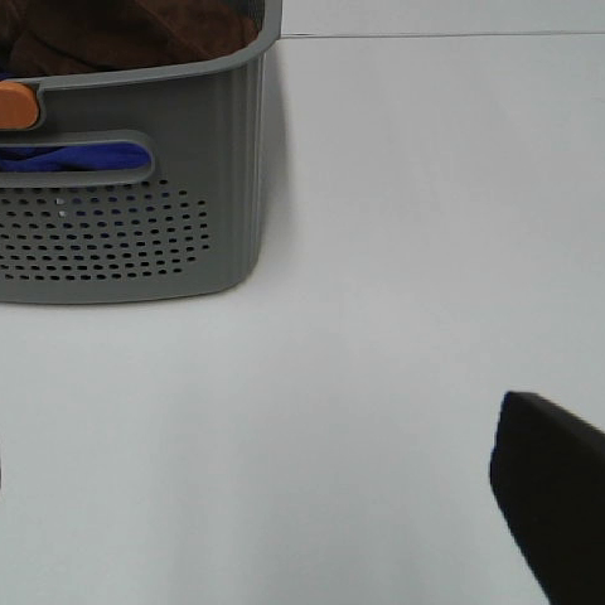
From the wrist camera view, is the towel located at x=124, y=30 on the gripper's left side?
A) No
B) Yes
B
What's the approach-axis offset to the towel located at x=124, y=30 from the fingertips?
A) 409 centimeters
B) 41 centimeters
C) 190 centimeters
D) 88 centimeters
B
